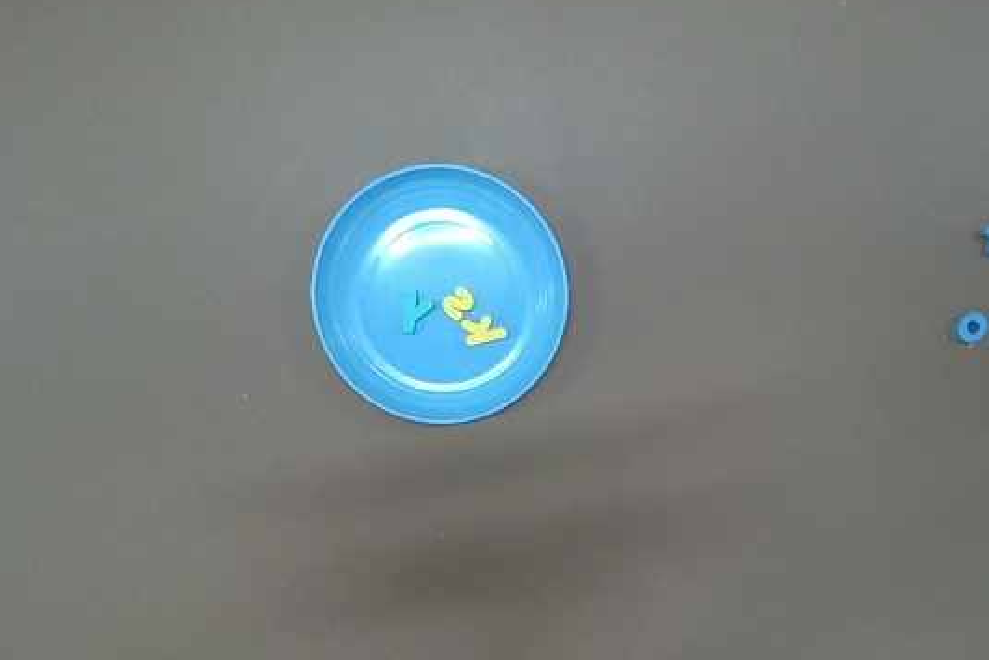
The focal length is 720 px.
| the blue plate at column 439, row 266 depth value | 56.8 centimeters |
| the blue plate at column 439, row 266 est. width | 19.7 centimeters |
